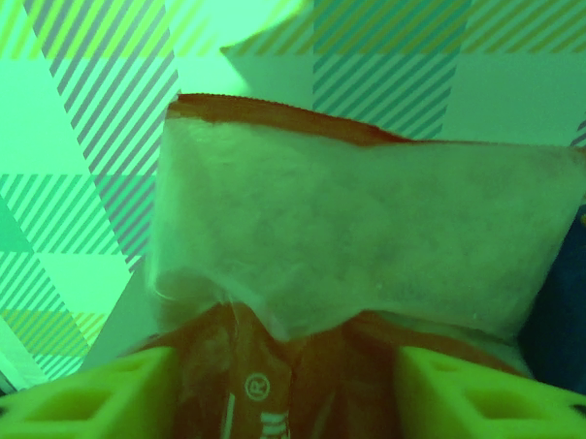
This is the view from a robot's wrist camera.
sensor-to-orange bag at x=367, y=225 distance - 12.5 cm
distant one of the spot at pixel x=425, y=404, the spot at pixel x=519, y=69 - the spot at pixel x=519, y=69
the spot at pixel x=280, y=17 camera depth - 22.2 cm
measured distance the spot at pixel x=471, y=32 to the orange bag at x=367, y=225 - 16.6 cm
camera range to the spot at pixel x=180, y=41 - 23.2 cm
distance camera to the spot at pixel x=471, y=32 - 22.2 cm
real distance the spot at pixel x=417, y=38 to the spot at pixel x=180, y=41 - 14.2 cm
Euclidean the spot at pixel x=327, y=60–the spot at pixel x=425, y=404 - 20.9 cm
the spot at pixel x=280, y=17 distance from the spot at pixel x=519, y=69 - 14.7 cm
